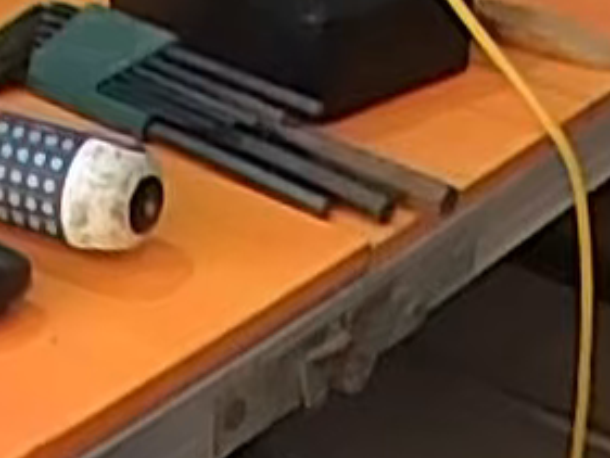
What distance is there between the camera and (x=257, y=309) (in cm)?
43.9

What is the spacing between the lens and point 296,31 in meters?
0.522

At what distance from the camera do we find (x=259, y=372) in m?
0.444

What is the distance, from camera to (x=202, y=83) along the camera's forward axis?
1.691 feet

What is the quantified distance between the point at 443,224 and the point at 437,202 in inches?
0.41

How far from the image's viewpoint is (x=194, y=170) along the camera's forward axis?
1.634 ft

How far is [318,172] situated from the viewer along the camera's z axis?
19.25 inches

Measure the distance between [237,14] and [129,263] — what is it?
0.118 metres

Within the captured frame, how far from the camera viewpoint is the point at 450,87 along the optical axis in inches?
21.62

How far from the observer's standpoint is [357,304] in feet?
1.546

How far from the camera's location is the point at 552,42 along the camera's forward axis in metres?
0.582

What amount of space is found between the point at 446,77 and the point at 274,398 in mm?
147

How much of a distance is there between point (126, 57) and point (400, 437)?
725mm

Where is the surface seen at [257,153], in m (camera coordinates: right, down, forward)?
(-0.015, -0.023, 0.499)

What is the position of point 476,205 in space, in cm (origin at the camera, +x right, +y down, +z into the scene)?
(5.3, -0.7, 51.0)

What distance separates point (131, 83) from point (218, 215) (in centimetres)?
7.2

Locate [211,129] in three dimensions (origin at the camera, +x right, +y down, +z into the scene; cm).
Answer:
(-2.9, -3.1, 50.5)

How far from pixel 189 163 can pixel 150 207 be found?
0.066m
